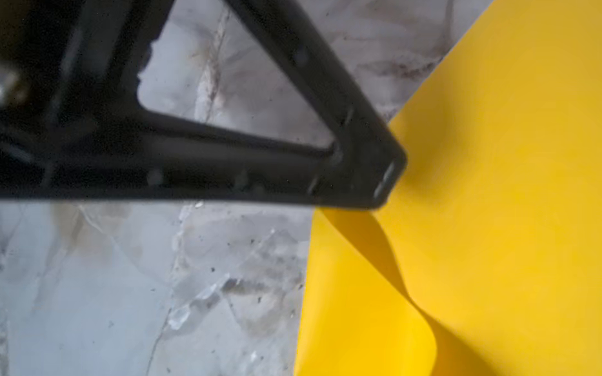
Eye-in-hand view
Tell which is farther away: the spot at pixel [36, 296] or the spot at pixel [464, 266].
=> the spot at pixel [36, 296]
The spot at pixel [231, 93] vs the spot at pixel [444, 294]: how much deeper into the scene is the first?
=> 74 mm
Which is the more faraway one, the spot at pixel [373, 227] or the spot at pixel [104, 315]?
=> the spot at pixel [104, 315]
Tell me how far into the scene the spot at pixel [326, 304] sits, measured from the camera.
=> 115 mm
